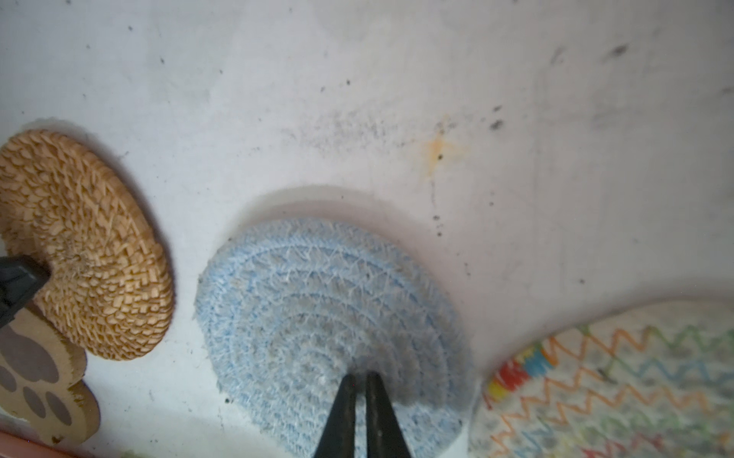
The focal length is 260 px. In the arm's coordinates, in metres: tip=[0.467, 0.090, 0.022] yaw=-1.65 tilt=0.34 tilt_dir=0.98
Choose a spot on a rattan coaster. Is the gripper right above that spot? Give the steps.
Rattan coaster: pixel (72, 220)
Going straight down, the gripper lands at: (362, 372)
Gap right in the image ≈ -0.133 m
Gap up in the image ≈ 0.051 m
Image right, in the arm's axes = (cos(yaw), sin(yaw)) = (cos(-1.65), sin(-1.65)) = (-0.079, -0.997)
Image up, in the arm's axes = (-sin(yaw), cos(yaw)) = (0.997, -0.079)
Move = gap right × image right + gap up × image up = -0.133 × (-0.079, -0.997) + 0.051 × (0.997, -0.079) = (0.061, 0.129) m
New position = tip + move = (0.467, 0.090) + (0.061, 0.129) = (0.528, 0.219) m
Length of the move = √(0.061² + 0.129²) = 0.143 m
Lined up (within 0.02 m)? 0.143 ≥ 0.02, so no
